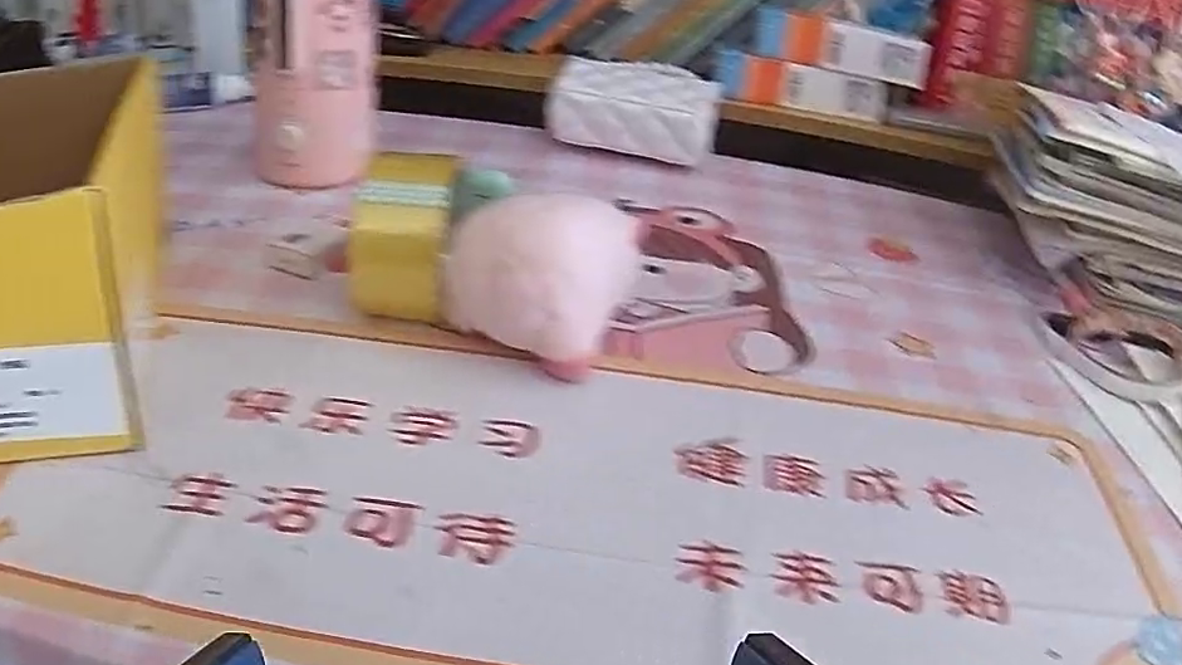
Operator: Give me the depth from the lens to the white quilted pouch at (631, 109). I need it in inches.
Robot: 25.6 in
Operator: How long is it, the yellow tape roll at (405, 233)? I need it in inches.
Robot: 3.1 in
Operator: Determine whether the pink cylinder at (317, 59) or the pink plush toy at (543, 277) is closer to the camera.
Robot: the pink plush toy
